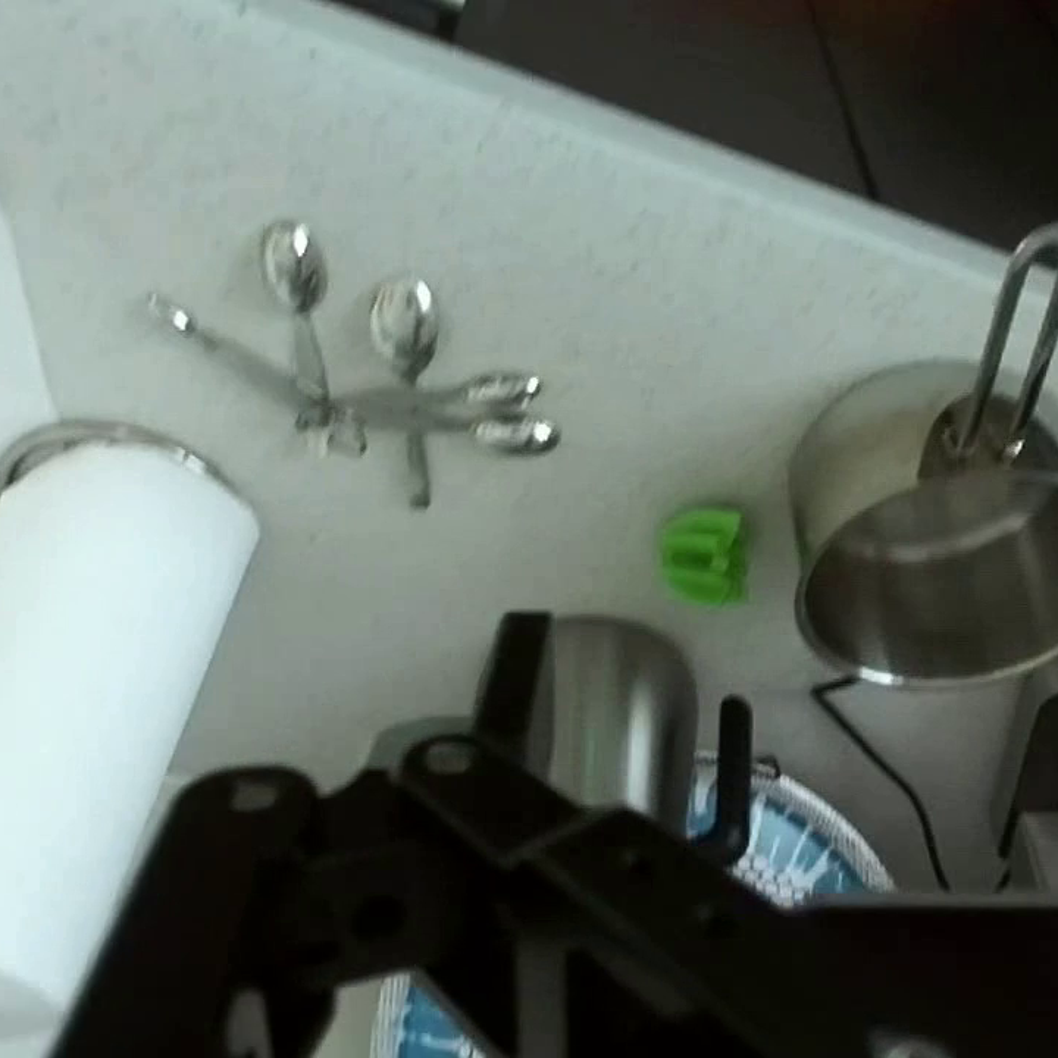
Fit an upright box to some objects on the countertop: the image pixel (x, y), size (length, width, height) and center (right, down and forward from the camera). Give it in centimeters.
- green plastic object: [703, 556], [4.8, 4.7, 5.1], [9.9, 0.8, 62.0] cm

